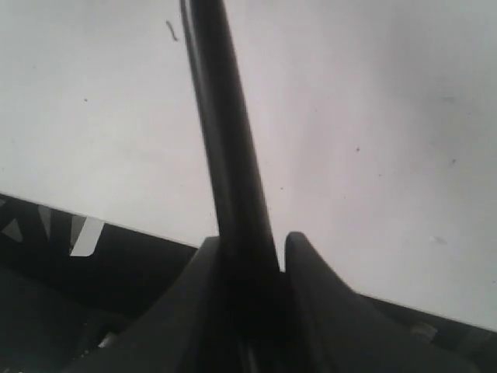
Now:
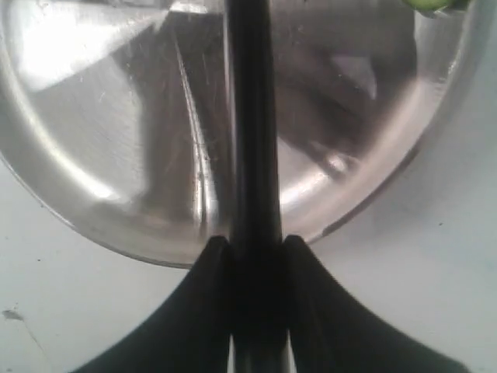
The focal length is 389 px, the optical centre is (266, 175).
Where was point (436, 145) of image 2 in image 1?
out of view
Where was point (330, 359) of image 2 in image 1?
on the gripper
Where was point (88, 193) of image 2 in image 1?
out of view
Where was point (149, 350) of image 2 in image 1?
on the gripper
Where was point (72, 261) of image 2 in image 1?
out of view
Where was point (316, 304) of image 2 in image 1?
on the gripper
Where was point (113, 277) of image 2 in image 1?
out of view
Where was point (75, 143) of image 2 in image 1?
out of view
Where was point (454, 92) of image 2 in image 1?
out of view
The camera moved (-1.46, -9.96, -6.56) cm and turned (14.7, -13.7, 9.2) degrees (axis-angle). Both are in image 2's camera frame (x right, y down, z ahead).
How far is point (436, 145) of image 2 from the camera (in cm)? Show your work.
Match in image 1: out of view, so can't triangulate
Estimated depth ≈ 17.5 cm
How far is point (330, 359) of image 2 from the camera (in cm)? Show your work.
Match in image 1: it moves with the camera, so can't triangulate
Estimated depth ≈ 6.2 cm
